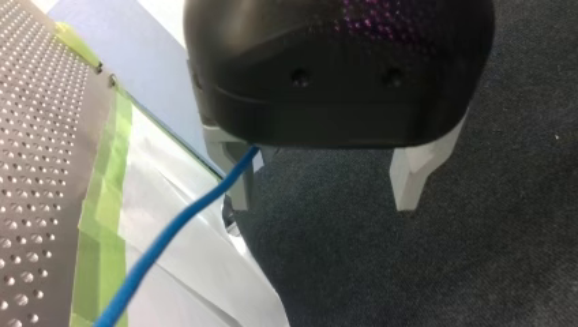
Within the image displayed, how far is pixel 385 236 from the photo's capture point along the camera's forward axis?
677mm

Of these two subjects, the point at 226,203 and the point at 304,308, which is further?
the point at 226,203

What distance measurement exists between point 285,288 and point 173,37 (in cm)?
81.9

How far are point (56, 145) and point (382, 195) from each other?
1.633ft

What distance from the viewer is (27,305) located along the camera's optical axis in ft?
0.84

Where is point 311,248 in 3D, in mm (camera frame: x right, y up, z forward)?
(32, -129, 737)

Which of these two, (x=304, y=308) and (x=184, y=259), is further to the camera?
(x=304, y=308)

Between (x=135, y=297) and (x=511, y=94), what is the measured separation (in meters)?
0.64

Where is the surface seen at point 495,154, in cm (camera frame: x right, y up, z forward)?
(30.9, 3.4, 63.8)

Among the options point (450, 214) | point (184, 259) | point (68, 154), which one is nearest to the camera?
point (68, 154)

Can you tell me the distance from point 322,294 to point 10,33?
0.57 m

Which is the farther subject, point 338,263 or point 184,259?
point 338,263

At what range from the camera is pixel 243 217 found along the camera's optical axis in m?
0.83

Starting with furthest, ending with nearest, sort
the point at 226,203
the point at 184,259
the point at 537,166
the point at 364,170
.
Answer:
the point at 226,203, the point at 364,170, the point at 537,166, the point at 184,259

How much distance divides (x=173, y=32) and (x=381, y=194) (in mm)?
839

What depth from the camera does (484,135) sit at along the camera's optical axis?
671 millimetres

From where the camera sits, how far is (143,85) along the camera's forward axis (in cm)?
85.7

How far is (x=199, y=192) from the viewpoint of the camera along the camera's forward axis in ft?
2.44

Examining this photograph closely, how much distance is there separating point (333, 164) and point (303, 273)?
211 millimetres

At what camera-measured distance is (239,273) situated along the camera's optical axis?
648mm

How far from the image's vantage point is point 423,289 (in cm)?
57.9

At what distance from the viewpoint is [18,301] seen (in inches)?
10.13

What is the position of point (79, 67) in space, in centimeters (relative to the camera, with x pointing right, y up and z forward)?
(-32.8, 16.7, 63.7)
